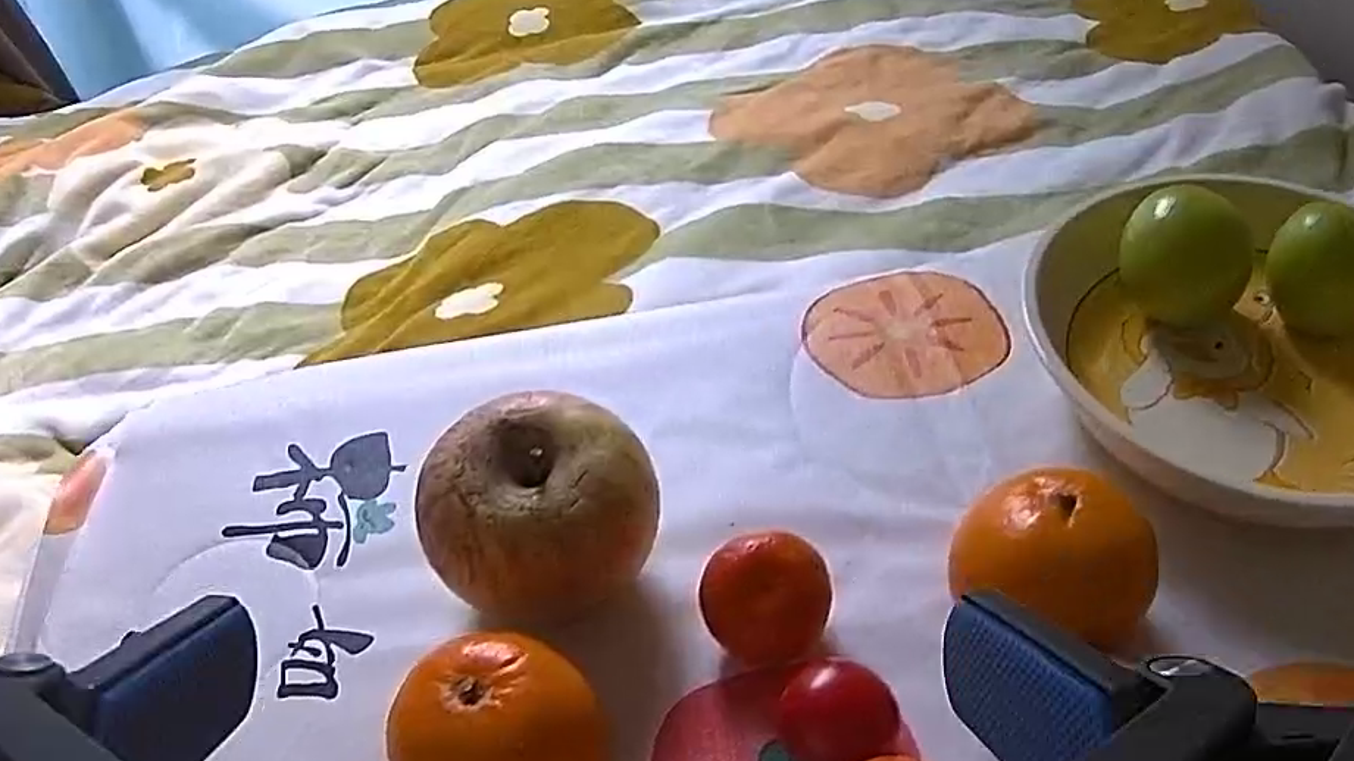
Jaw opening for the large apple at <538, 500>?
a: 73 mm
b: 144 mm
a
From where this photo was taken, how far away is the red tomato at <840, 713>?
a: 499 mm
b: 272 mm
b
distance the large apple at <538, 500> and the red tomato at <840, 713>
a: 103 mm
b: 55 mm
a
